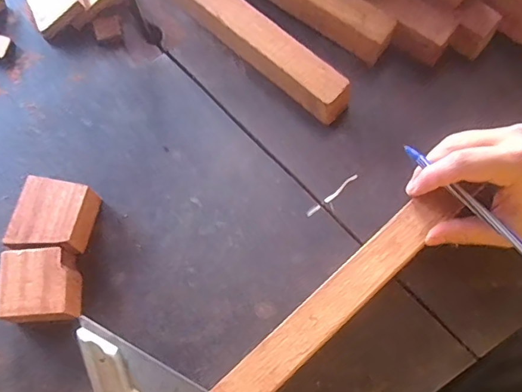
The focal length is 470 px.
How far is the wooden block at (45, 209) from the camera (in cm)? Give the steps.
Edges: (14, 209), (94, 224)
Physical size ≈ 7.0 cm
Size in the image = √((94 − 14)² + (224 − 209)²) = 81 px
Distance = focal length × physical size / size in the image = 470 × 7.0 / 81 = 40.6 cm
